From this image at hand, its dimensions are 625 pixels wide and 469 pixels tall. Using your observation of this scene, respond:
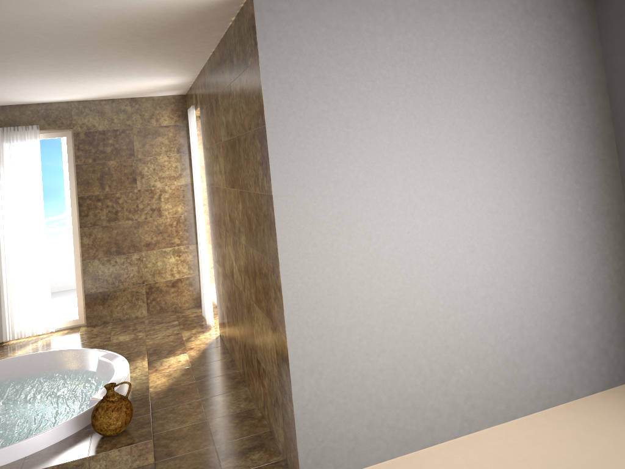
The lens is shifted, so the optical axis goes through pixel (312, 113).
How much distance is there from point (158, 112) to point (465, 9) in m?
4.16

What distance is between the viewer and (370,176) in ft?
9.43

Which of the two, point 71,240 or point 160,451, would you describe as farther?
point 71,240

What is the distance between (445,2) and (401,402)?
224cm

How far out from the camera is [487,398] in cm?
295

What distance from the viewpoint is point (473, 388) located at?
2.93 m

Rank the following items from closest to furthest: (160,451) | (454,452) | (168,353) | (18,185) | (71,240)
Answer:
(454,452), (160,451), (168,353), (18,185), (71,240)

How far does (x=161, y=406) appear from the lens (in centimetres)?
364

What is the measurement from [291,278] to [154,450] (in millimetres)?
1449

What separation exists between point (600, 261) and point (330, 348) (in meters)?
1.84

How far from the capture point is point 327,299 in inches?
107

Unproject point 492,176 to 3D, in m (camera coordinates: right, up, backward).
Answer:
(1.07, -0.38, -3.12)

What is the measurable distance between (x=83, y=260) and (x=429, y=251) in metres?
4.38

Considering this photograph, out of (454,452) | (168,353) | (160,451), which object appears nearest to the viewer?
(454,452)

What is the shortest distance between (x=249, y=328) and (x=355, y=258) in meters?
1.22

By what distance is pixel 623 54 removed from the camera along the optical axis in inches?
132

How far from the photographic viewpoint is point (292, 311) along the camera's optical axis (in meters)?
2.66

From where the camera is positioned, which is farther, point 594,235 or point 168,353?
point 168,353

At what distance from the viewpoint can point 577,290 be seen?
3229 mm

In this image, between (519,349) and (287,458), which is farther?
(519,349)

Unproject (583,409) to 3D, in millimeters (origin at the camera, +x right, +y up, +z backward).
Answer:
(1553, -1700, -3027)

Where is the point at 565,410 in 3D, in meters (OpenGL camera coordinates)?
(1.45, -1.71, -3.03)

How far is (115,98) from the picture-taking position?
239 inches
